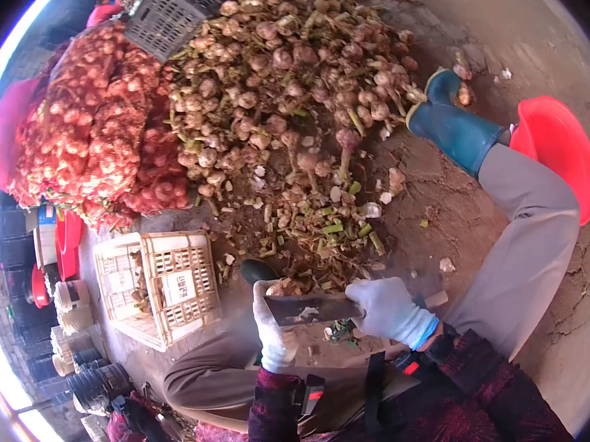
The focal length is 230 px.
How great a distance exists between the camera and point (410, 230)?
0.531 m

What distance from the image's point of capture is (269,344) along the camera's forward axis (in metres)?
0.263

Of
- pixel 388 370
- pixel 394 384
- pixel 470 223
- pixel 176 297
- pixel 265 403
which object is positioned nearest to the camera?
pixel 265 403

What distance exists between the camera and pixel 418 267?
1.704 feet

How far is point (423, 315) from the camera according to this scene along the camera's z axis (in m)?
0.272

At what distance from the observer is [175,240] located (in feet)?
2.038

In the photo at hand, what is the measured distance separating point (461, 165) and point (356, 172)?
0.280 meters

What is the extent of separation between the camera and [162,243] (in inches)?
22.20

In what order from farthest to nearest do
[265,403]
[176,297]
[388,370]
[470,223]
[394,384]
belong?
[176,297]
[470,223]
[388,370]
[394,384]
[265,403]

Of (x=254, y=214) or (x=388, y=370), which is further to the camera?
(x=254, y=214)

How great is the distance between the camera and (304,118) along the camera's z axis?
0.629 meters

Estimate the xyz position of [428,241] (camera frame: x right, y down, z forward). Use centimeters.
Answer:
(34.2, 4.9, 51.2)

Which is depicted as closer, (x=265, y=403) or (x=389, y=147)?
(x=265, y=403)

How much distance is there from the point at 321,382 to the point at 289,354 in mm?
88

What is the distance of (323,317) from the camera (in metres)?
0.268

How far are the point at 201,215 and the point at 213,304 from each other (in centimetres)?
32.4

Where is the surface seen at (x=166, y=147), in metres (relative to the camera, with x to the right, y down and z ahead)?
(-0.432, -0.249, 0.648)

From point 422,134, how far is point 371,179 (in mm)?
186

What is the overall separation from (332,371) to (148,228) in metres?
1.030

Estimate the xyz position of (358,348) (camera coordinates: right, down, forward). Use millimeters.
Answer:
(186, 376, 577)

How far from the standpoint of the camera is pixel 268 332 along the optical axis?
0.863 ft

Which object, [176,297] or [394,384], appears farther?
[176,297]

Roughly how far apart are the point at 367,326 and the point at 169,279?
54.7 cm
